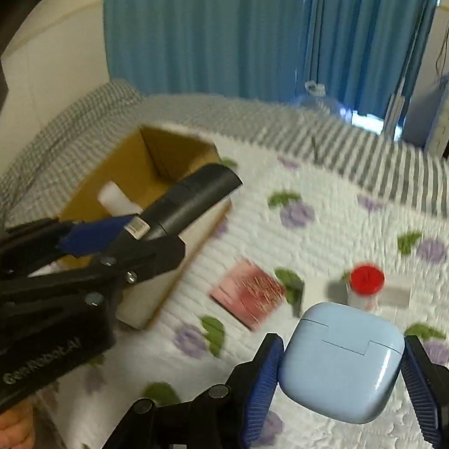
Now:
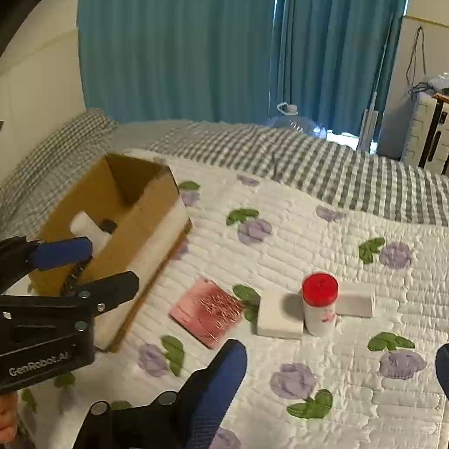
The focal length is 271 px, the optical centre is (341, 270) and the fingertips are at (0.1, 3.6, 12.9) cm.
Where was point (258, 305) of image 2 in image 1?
[301, 290]
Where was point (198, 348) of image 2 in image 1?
[240, 329]
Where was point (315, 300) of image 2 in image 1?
[361, 289]
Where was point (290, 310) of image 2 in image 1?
[334, 297]
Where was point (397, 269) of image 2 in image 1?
[433, 264]
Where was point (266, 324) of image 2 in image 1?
[310, 309]
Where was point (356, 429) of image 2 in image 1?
[390, 412]
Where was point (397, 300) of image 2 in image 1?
[431, 294]
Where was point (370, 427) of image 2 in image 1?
[403, 411]
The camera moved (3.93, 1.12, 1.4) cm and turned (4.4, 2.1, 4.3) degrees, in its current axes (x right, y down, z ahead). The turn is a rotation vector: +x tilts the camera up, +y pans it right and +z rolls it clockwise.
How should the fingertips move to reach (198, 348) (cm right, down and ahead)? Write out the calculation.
In image 1: (240, 329)
Lens distortion: too large to triangulate
Estimated depth: about 26.0 cm
Right of the camera: about -15.8 cm
Down from the camera: about 8.6 cm
Offset = (right, down, depth) - fingertips = (-15.8, 8.6, 26.0) - (0.1, 3.6, 12.9) = (-15.9, 5.0, 13.1) cm
Between the fingers? no
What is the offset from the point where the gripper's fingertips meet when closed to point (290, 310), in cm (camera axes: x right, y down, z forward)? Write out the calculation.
In image 1: (334, 297)
Lens distortion: small
Without the rotation = (334, 297) rotated by (-4.4, -2.1, -4.3) degrees = (327, 319)
Parallax in x = 327 - 290 = 37 px
Pixels from centre = 327 - 341 = -14 px
Depth = (focal length * move right - pixels from centre * move ahead) / parallax = (271 * 3.93 - (-14) * 1.4) / 37 = (1065.03 - (-19.6)) / 37 = 1084.63 / 37 = 29.3 cm
Right of the camera: about -5.7 cm
Down from the camera: about 4.5 cm
Offset = (right, down, depth) - fingertips = (-5.7, 4.5, 29.3) - (0.1, 3.6, 12.9) = (-5.8, 0.9, 16.4) cm
Between the fingers? no
